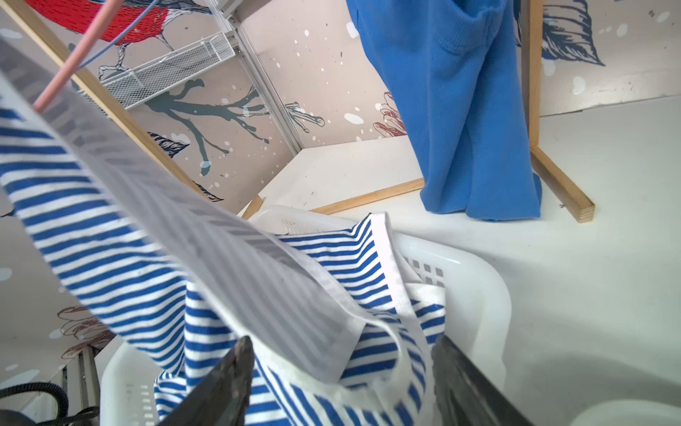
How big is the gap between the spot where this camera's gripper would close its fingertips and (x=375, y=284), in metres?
0.107

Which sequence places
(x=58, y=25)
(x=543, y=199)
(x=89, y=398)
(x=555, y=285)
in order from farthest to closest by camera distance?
(x=58, y=25) → (x=89, y=398) → (x=543, y=199) → (x=555, y=285)

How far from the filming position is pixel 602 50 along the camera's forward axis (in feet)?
1.259

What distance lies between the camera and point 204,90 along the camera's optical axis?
26.02 inches

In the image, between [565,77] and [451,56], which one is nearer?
[451,56]

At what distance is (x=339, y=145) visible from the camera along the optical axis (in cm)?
73.0

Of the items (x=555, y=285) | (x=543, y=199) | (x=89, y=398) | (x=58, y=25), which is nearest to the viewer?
(x=555, y=285)

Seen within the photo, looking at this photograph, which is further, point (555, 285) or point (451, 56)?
point (555, 285)

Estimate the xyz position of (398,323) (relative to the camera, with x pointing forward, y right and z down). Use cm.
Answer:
(17.0, 4.1, 7.5)

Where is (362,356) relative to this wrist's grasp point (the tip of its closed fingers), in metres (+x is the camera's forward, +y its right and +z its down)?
(0.067, 0.014, 0.042)

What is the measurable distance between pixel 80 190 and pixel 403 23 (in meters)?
0.296

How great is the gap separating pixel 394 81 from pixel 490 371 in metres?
0.304

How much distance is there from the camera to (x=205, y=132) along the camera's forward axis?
67.2cm

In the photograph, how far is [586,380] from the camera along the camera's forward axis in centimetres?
18.4

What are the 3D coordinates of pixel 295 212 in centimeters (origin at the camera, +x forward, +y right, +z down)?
(34.1, -6.5, 0.2)

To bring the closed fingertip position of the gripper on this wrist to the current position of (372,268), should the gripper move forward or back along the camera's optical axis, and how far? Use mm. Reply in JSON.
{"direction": "forward", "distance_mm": 109}

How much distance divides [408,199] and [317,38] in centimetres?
47.3

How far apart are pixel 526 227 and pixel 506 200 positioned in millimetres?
66

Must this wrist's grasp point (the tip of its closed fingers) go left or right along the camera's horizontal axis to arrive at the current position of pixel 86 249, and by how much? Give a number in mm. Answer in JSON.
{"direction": "left", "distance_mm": 156}

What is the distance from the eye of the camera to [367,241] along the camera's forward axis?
0.712 feet

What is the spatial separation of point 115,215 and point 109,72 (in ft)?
1.985

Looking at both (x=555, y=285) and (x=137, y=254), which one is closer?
(x=137, y=254)

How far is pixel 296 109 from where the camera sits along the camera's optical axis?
80.1cm

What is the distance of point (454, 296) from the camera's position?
0.197 meters

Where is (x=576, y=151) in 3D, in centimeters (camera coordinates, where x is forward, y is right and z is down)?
(34.3, 33.8, -8.0)

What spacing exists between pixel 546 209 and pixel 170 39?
846 mm

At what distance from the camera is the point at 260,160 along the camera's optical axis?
0.803 m
